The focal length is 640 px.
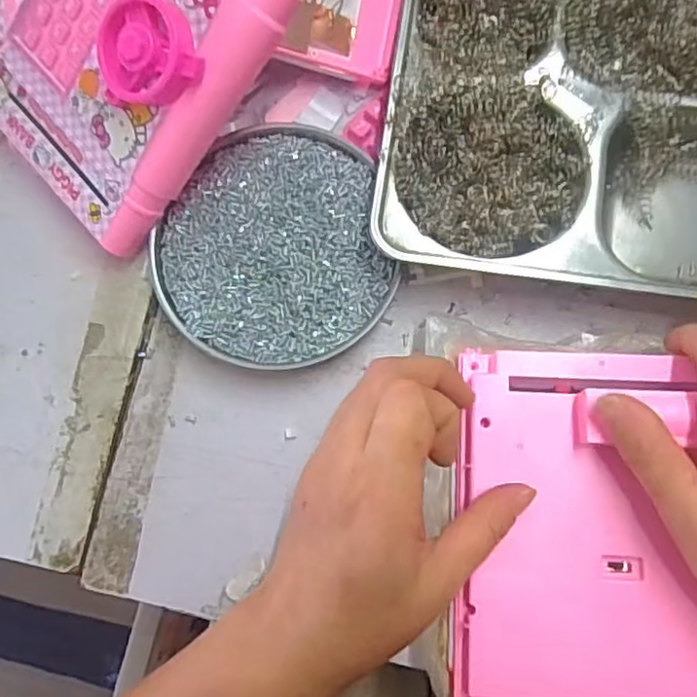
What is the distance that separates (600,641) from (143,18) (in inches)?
13.50

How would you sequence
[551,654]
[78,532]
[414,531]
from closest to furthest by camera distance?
1. [414,531]
2. [551,654]
3. [78,532]

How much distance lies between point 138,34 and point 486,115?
173 mm

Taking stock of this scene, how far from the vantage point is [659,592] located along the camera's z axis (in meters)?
0.273

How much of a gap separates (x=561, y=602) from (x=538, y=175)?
0.207 metres

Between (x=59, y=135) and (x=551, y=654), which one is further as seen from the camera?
(x=59, y=135)

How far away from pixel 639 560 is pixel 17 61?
39.6 centimetres

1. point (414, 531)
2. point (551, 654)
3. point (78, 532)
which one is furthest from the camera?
point (78, 532)

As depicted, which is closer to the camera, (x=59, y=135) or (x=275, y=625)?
(x=275, y=625)

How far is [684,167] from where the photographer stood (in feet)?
1.184

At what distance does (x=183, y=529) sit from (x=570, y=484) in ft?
0.663

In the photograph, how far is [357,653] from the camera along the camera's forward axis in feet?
0.797

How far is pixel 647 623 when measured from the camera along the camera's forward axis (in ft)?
0.893

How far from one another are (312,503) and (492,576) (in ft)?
0.293

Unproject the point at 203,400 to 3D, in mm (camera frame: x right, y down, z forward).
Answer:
(-81, 29, 357)

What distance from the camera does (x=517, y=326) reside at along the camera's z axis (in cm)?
35.7

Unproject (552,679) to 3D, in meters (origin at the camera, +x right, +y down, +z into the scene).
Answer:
(0.088, 0.143, 0.276)

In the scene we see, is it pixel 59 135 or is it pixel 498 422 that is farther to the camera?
pixel 59 135

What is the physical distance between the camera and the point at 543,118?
333mm

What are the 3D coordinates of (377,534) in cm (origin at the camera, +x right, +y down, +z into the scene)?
(1.1, 6.9, 23.7)

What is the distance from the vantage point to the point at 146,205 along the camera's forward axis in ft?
1.093

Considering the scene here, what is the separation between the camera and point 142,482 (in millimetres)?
353

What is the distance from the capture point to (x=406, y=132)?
334mm
